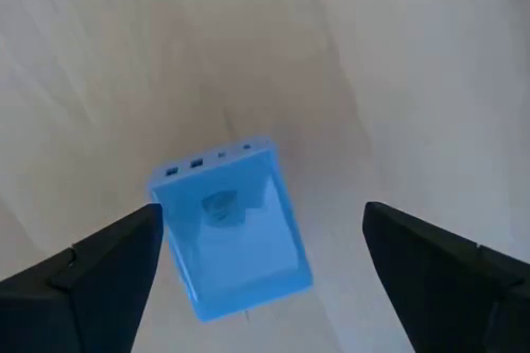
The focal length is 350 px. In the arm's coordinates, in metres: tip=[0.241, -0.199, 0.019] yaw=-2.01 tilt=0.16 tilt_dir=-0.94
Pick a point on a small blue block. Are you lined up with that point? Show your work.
Small blue block: at (219, 189)
Where the gripper would land: (265, 211)
Error right in the picture: about -0.015 m
Error up in the picture: about 0.008 m
Picture right, in the arm's axes = (cos(yaw), sin(yaw)) = (cos(-2.01), sin(-2.01)) = (-0.425, -0.905)
Picture up, in the arm's axes = (-sin(yaw), cos(yaw)) = (0.905, -0.425)
Move = error right * picture right + error up * picture up = -0.015 * (-0.425, -0.905) + 0.008 * (0.905, -0.425) = (0.014, 0.010) m
Goal = tip + move = (0.241, -0.199) + (0.014, 0.010) = (0.255, -0.189) m
Distance to move = sqrt(0.014^2 + 0.010^2) = 0.017 m
Lined up (within 0.02 m)? 0.017 < 0.02, so yes
